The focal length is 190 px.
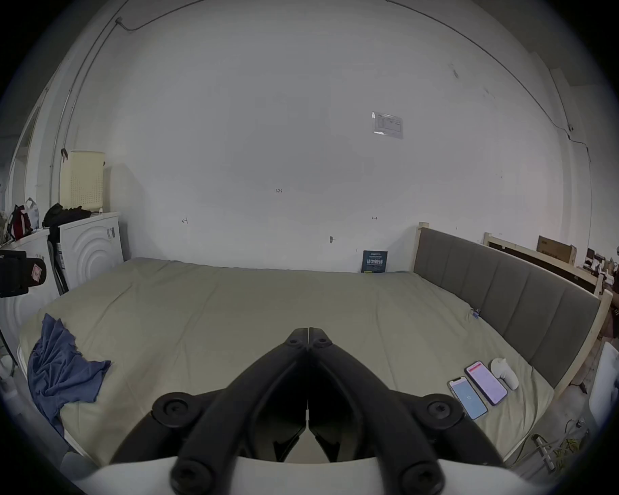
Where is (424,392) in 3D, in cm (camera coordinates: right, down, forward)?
(28.6, 36.0, 33.0)

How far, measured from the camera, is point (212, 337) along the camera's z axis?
0.495 metres

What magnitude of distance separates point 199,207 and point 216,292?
0.639 metres

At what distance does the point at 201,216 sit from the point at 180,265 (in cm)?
33.7

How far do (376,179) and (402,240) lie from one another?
44.8 centimetres

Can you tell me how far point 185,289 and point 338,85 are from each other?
147.3 cm

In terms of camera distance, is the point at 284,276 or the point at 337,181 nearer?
the point at 284,276

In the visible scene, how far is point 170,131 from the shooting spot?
37.62 inches

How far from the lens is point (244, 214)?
1.130 m

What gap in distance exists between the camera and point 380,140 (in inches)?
41.82

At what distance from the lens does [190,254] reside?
1163 mm

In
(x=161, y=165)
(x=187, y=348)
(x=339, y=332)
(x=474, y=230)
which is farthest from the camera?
(x=474, y=230)

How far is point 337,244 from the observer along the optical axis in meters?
1.204

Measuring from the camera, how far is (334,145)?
3.488 feet

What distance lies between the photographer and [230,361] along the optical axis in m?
0.423

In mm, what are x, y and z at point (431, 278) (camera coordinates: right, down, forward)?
(693, 174, 949)

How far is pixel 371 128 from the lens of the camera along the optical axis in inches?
40.93

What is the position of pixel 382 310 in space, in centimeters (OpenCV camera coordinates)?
(29.2, 25.3, 71.1)

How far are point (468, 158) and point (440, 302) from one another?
125.3 centimetres

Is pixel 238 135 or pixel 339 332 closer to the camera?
pixel 339 332

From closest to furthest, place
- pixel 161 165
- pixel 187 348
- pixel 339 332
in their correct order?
pixel 187 348, pixel 339 332, pixel 161 165

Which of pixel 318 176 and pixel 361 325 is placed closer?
pixel 361 325

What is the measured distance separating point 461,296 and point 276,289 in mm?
872
